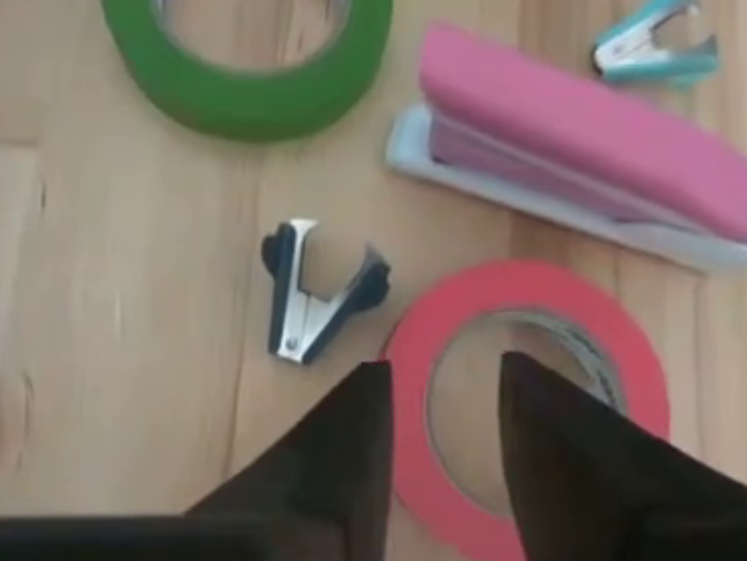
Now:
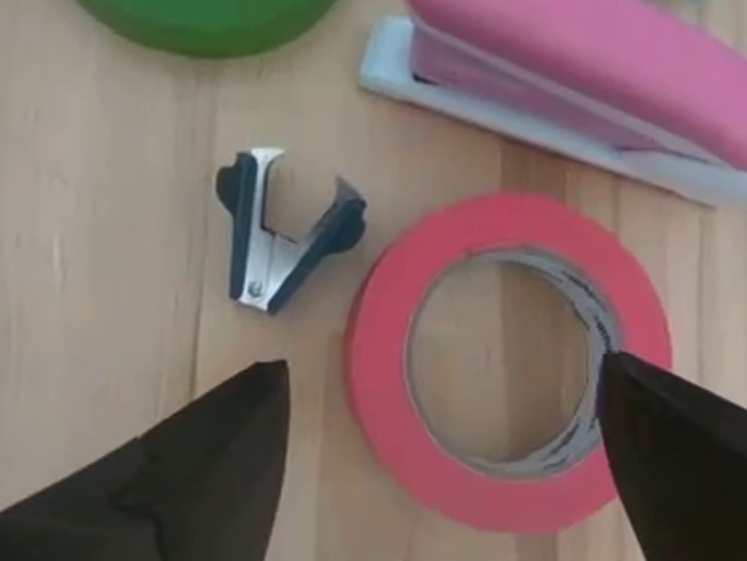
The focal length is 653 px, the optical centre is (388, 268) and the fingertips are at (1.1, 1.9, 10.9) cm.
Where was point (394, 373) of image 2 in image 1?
[416, 423]
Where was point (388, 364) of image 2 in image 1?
[409, 412]
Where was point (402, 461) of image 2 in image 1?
[422, 502]
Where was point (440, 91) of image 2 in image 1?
[457, 171]
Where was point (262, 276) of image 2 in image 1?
[297, 332]
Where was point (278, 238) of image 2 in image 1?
[312, 298]
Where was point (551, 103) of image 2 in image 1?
[555, 182]
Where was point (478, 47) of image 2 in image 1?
[488, 135]
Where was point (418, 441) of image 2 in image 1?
[436, 483]
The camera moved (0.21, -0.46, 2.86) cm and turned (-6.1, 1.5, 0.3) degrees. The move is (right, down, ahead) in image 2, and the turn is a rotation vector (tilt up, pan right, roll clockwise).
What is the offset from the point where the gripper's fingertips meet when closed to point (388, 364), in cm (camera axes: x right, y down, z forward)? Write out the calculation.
In image 1: (409, 412)
Lens distortion: small
With the camera's turn undone = (409, 412) rotated by (6.1, -1.5, -0.3) degrees = (392, 340)
Disparity in y = 340 - 364 = -24 px
Pixels from centre = 340 - 268 = 72 px
Depth = (focal length · move down - pixels from centre · move ahead) / disparity = (653 · (-0.46) - 72 · 2.86) / (-24) = (-300.38 - 205.92) / (-24) = -506.3 / (-24) = 21.1 cm
Right of the camera = (x - centre x) · depth / focal length = (388 - 388) · 21.1 / 653 = 0.0 cm
Down from the camera = (y - centre y) · depth / focal length = (364 - 268) · 21.1 / 653 = 3.1 cm
Offset = (right, down, depth) - fingertips = (0.0, 3.1, 21.1) - (1.1, 1.9, 10.9) = (-1.1, 1.2, 10.2) cm
If I closed now, would that point be between the fingertips? no
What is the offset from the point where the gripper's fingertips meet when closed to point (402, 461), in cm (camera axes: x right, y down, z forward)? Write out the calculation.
In image 1: (422, 502)
Lens distortion: small
With the camera's turn undone = (422, 502) rotated by (6.1, -1.5, -0.3) degrees = (405, 426)
Disparity in y = 426 - 461 = -35 px
Pixels from centre = 426 - 268 = 158 px
Depth = (focal length · move down - pixels from centre · move ahead) / disparity = (653 · (-0.46) - 158 · 2.86) / (-35) = (-300.38 - 451.88) / (-35) = -752.26 / (-35) = 21.5 cm
Right of the camera = (x - centre x) · depth / focal length = (402 - 388) · 21.5 / 653 = 0.5 cm
Down from the camera = (y - centre y) · depth / focal length = (461 - 268) · 21.5 / 653 = 6.4 cm
Offset = (right, down, depth) - fingertips = (0.5, 6.4, 21.5) - (1.1, 1.9, 10.9) = (-0.6, 4.5, 10.6) cm
If I closed now, would that point be between the fingertips? no
